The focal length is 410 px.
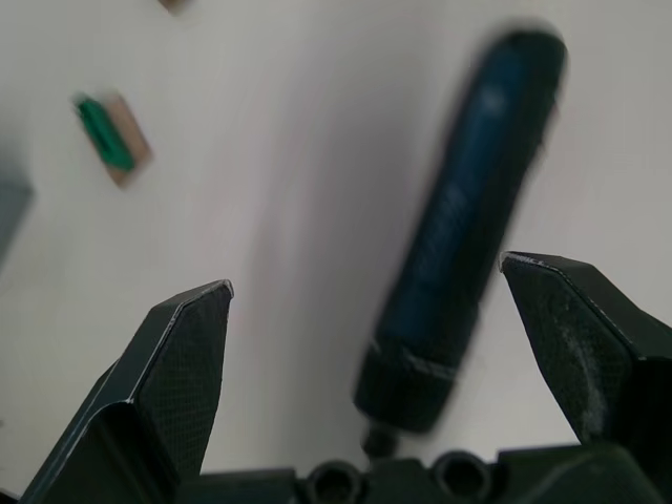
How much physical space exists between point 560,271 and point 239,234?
15.1 centimetres

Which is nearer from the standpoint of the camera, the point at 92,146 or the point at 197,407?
the point at 197,407

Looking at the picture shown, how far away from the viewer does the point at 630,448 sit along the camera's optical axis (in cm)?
6.1

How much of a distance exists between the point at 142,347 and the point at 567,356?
76 millimetres

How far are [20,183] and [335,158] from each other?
0.592 ft

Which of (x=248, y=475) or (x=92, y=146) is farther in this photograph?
(x=92, y=146)

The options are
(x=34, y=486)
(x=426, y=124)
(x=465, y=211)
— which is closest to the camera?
(x=34, y=486)

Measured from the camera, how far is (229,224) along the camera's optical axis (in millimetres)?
201

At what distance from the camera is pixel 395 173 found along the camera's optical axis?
0.186 meters

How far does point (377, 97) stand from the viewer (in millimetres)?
193

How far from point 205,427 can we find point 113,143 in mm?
188

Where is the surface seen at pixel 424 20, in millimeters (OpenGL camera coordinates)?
(42, 109, -192)

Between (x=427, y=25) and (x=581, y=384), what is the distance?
0.177 metres

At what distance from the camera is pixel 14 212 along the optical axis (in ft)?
0.741

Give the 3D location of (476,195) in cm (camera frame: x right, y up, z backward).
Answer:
(4.9, 1.9, -14.4)

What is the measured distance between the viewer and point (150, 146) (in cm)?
21.2

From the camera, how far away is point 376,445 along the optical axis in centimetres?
14.8

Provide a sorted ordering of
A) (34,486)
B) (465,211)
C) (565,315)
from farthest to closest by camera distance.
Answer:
(465,211), (565,315), (34,486)

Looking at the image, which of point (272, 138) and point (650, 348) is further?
point (272, 138)

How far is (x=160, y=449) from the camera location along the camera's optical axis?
63mm

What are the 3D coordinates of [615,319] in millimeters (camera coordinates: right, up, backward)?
(45, -11, -65)

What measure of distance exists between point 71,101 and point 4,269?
101 mm

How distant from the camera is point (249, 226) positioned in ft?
0.652
